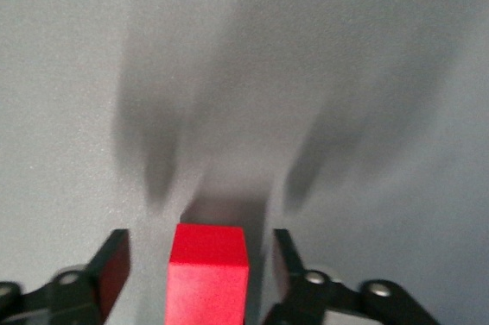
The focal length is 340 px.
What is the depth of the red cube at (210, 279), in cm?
13.8
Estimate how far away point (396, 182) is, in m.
0.162
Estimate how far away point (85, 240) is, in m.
0.171
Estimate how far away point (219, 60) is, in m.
0.146
